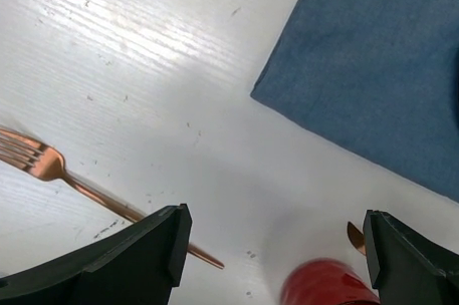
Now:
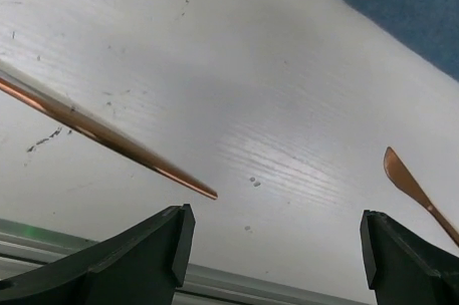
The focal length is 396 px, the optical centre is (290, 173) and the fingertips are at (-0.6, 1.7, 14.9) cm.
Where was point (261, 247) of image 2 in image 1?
out of view
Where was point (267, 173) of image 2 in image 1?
[260, 246]
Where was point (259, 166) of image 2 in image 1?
[253, 241]
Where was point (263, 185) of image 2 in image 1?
[257, 256]
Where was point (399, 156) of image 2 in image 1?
[357, 227]
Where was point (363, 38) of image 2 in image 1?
[314, 146]
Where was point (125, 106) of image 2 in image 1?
[159, 203]
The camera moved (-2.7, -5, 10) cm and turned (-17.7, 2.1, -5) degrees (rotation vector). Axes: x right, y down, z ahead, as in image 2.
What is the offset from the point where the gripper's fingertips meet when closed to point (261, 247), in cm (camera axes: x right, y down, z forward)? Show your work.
In image 1: out of view, so can't triangulate
Depth by eye ≈ 30.5 cm
Right of the camera = (x - centre x) · depth / focal length = (261 - 290) · 30.5 / 396 = -2.2 cm
Down from the camera = (y - centre y) · depth / focal length = (247 - 173) · 30.5 / 396 = 5.7 cm
Offset = (right, down, depth) - fingertips = (-2.2, 5.7, 30.5) - (-0.6, 1.7, 14.9) = (-1.6, 4.0, 15.6) cm
Would closing now pinch that exact spot? no
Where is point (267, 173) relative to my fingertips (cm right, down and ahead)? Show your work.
In image 1: (260, 246)
Lens distortion: small
Without the rotation = (260, 246) rotated by (17.7, -2.1, 5) degrees = (245, 119)
Shift in y = 119 - 173 = -54 px
Pixels from centre = 119 - 173 = -54 px
Depth = (focal length · move down - pixels from centre · move ahead) / shift = (396 · (-5) - (-54) · 10) / (-54) = (-1980 - (-540)) / (-54) = -1440 / (-54) = 26.7 cm
Right of the camera = (x - centre x) · depth / focal length = (267 - 290) · 26.7 / 396 = -1.6 cm
Down from the camera = (y - centre y) · depth / focal length = (173 - 173) · 26.7 / 396 = 0.0 cm
Offset = (right, down, depth) - fingertips = (-1.6, 0.0, 26.7) - (-0.6, 1.7, 14.9) = (-1.0, -1.7, 11.8) cm
Would closing now pinch that exact spot? no
